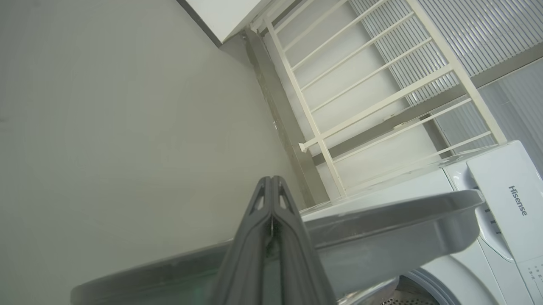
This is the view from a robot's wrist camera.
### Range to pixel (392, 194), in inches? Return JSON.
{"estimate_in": 16.5}

